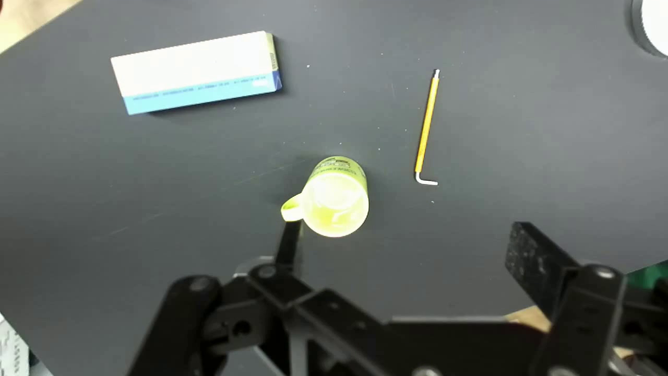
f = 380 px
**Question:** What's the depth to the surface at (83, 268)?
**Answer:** 64.7 cm.

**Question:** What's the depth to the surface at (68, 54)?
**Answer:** 53.9 cm.

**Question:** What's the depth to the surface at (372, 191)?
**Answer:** 57.3 cm.

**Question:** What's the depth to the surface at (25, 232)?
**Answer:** 63.2 cm.

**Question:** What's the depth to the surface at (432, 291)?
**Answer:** 61.9 cm.

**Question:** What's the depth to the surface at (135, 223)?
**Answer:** 61.5 cm.

